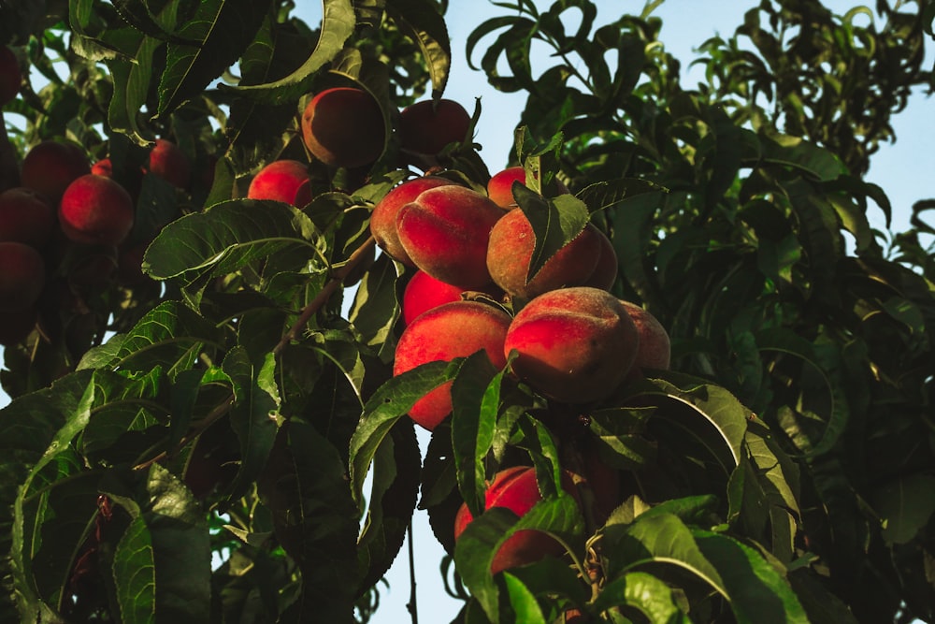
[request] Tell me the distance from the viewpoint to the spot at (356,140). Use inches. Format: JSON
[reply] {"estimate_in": 38.2}
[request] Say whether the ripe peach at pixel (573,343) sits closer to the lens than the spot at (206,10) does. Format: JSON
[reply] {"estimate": true}
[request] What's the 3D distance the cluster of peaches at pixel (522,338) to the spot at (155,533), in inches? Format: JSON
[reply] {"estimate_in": 8.2}
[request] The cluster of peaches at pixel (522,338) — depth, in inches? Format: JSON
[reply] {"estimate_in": 27.4}
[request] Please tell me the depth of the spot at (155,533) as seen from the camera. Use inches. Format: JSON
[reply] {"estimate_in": 26.5}
